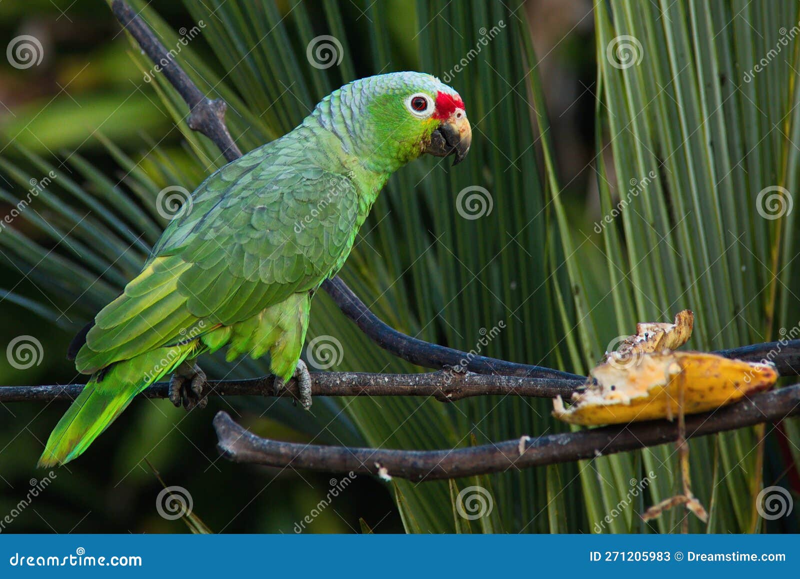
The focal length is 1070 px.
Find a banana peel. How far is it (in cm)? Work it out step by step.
Position in the image: (663, 388)
Edge pixels: (553, 404), (775, 370)
Apparent size = sqrt((775 - 553)^2 + (404 - 370)^2) = 225 px
Physical size: about 13.5 cm
Distance from the camera = focal length * physical size / apparent size = 1070 * 13.5 / 225 = 64.2 cm
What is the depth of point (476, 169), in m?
0.891
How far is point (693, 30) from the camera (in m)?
0.815
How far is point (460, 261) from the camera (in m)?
0.884
